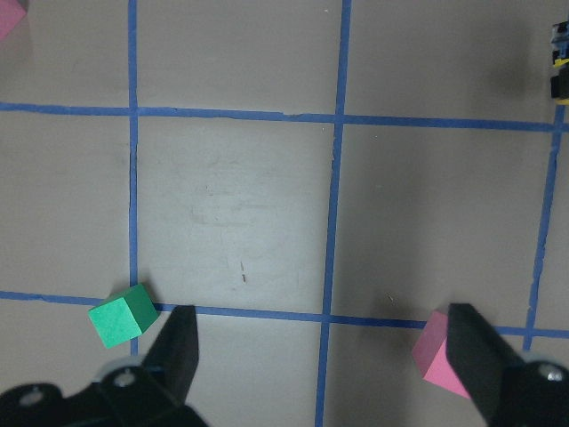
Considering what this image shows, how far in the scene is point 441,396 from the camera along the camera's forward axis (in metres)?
0.505

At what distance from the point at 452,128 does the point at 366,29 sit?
0.144 meters

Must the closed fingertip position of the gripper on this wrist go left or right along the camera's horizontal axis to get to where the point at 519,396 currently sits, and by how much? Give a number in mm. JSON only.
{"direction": "right", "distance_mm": 39}

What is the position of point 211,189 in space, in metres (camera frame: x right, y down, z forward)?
(-0.095, -0.026, 0.490)

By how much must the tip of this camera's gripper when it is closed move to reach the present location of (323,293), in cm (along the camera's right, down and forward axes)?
(2.6, 5.8, 33.9)

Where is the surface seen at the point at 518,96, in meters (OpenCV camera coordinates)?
(0.247, -0.126, 0.451)

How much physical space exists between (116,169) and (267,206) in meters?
0.186

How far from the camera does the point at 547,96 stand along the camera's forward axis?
0.448 metres

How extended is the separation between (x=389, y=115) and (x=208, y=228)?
0.247m

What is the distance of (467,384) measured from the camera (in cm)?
12.7

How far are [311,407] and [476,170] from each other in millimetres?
347

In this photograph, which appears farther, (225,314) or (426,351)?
(225,314)

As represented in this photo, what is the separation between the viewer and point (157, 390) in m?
0.096

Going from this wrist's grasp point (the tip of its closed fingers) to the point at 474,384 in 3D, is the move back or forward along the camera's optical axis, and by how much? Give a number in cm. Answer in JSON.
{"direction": "back", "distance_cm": 3.7}

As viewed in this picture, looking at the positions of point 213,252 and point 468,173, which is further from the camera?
point 213,252

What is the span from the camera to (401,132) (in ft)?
1.526

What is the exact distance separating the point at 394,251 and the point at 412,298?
61 mm

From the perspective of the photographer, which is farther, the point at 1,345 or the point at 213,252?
the point at 1,345

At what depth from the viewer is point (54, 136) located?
494mm

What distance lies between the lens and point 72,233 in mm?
509

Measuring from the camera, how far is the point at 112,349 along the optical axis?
1.729 feet

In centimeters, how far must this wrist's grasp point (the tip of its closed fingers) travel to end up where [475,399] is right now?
5.9

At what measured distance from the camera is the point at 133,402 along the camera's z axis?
0.090m

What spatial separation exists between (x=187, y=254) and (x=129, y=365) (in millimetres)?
407

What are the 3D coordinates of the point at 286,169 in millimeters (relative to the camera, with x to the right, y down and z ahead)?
(-6, -49, 480)
